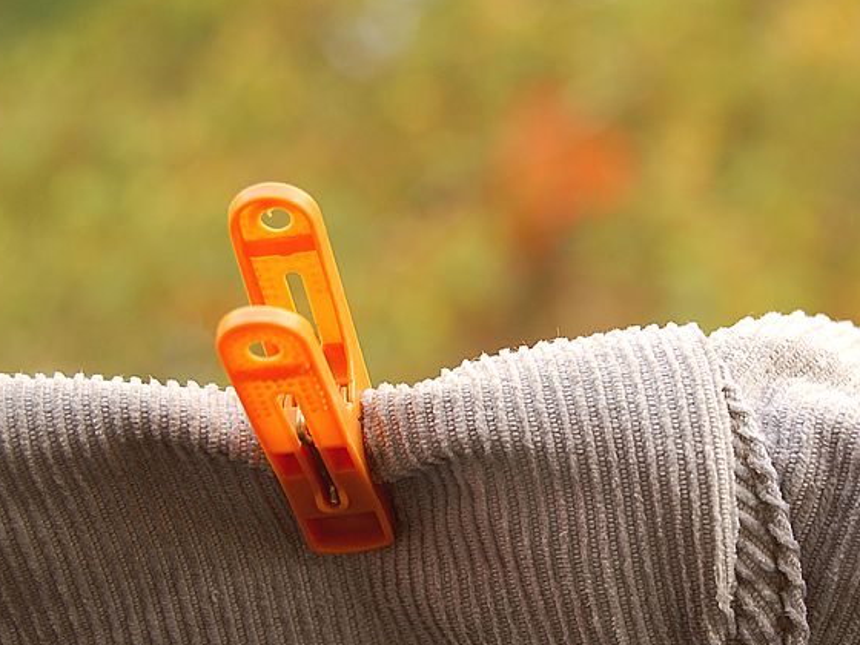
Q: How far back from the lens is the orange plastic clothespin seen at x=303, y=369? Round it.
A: 35 centimeters
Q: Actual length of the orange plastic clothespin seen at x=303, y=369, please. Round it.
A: 7 centimeters
